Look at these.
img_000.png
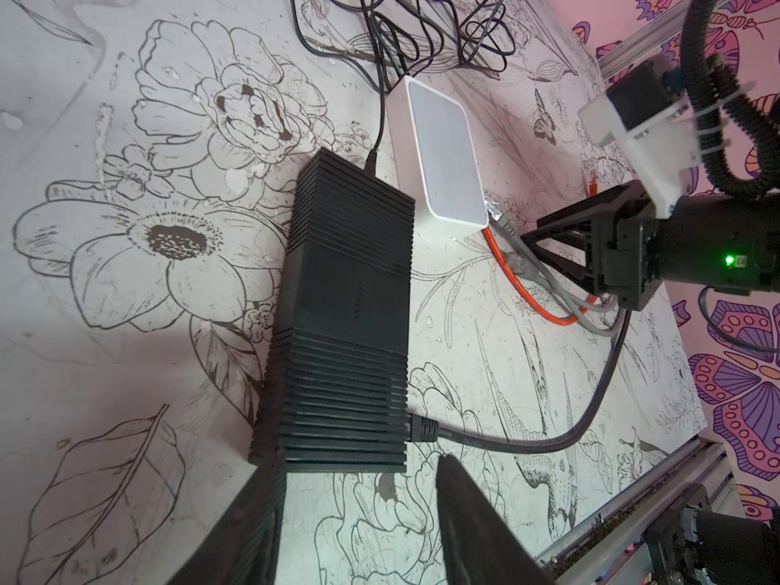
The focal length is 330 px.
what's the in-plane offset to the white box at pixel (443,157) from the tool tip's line 6.3 centimetres right and 5.9 centimetres up should do it.
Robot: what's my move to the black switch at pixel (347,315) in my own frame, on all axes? Estimate: 0.5 centimetres left, 0.8 centimetres up and 7.0 centimetres forward.
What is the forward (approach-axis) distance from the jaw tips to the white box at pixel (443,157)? I'd say 19.0 centimetres.
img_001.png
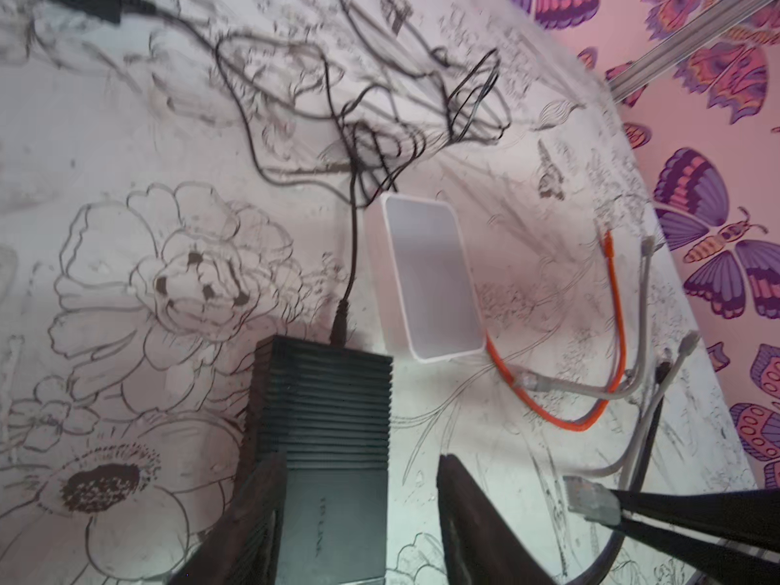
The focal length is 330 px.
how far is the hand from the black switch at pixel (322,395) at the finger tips 5.7 centimetres away.
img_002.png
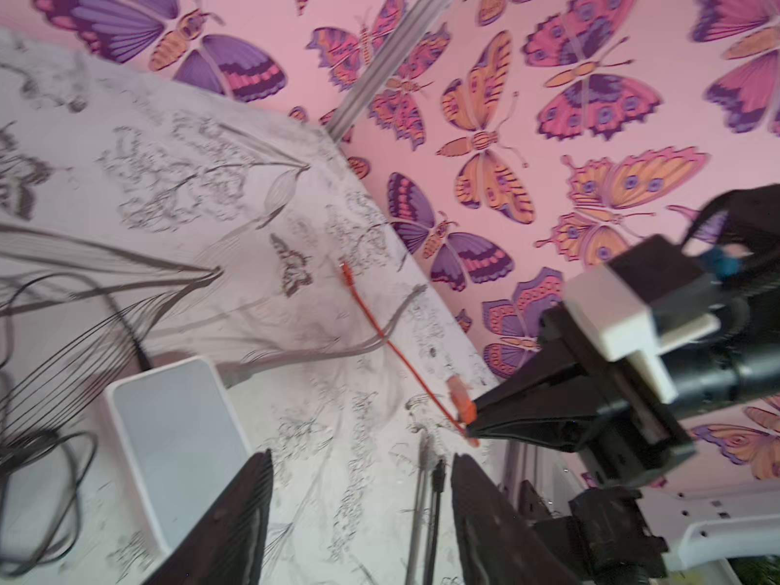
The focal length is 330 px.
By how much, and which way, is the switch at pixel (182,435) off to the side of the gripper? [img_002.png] About 11.6 centimetres left, I think.
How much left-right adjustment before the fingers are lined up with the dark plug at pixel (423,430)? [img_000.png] For the dark plug at pixel (423,430): 3.7 centimetres right.
